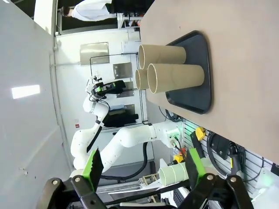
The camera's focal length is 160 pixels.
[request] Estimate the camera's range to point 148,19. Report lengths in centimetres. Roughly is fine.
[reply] Relative to the camera, point 148,19 sits at a depth of 84 cm.
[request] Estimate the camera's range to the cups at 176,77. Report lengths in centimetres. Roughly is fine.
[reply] Relative to the camera, the cups at 176,77 sits at a depth of 42 cm.
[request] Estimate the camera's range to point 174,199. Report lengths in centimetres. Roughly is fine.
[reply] Relative to the camera, point 174,199 sits at a depth of 95 cm.
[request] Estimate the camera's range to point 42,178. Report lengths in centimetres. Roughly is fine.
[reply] Relative to the camera, point 42,178 sits at a depth of 236 cm.
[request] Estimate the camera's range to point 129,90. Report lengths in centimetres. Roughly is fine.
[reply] Relative to the camera, point 129,90 sits at a depth of 415 cm.
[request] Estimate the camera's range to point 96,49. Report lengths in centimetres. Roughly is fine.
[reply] Relative to the camera, point 96,49 sits at a depth of 402 cm.
